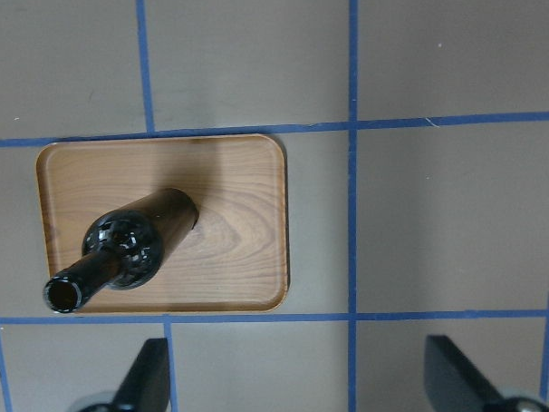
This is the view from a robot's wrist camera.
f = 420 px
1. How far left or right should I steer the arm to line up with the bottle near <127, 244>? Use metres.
left by 0.127
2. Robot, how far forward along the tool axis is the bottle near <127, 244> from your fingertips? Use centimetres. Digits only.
19.4
